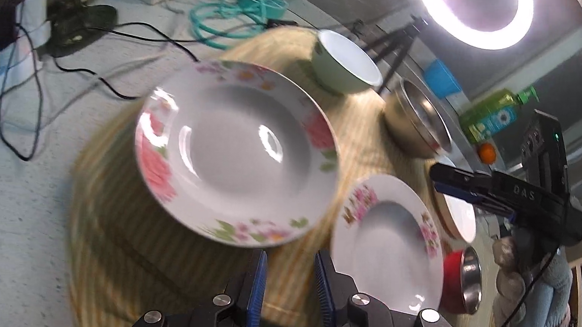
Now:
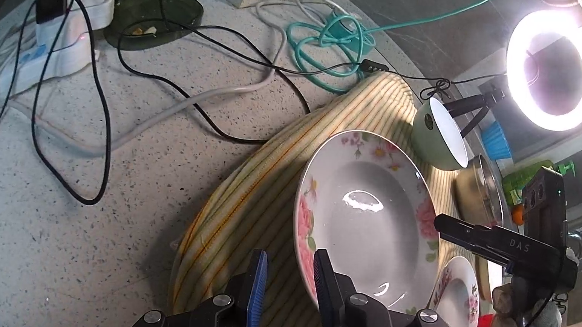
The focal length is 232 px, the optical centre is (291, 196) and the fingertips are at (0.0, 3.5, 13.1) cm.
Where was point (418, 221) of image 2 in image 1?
[307, 133]
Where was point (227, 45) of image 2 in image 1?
[134, 34]
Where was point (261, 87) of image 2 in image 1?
[157, 57]
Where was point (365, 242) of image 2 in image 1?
[240, 158]
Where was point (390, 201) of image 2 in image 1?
[271, 120]
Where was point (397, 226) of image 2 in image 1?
[283, 144]
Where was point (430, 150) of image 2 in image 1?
[329, 76]
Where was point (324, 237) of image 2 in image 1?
[186, 153]
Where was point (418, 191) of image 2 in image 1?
[302, 105]
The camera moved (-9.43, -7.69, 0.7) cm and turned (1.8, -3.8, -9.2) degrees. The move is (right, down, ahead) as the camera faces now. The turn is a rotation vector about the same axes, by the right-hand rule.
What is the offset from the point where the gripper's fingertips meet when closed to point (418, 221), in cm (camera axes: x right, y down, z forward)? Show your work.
Same point in image 1: (307, 133)
Lens distortion: too large to triangulate
Estimated depth ≈ 21.8 cm
Right of the camera ≈ 13.4 cm
Down from the camera ≈ 2.7 cm
Offset = (right, down, depth) - fingertips = (13.4, 2.7, 21.8) - (0.0, 3.5, 13.1) = (13.4, -0.8, 8.7) cm
Between the fingers? no
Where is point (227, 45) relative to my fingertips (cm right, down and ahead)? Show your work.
Same point in image 1: (134, 34)
Lens distortion: too large to triangulate
Estimated depth ≈ 23.1 cm
Right of the camera ≈ -7.8 cm
Down from the camera ≈ -18.4 cm
Offset = (right, down, depth) - fingertips = (-7.8, -18.4, 23.1) - (0.0, 3.5, 13.1) = (-7.8, -21.9, 10.0) cm
Between the fingers? no
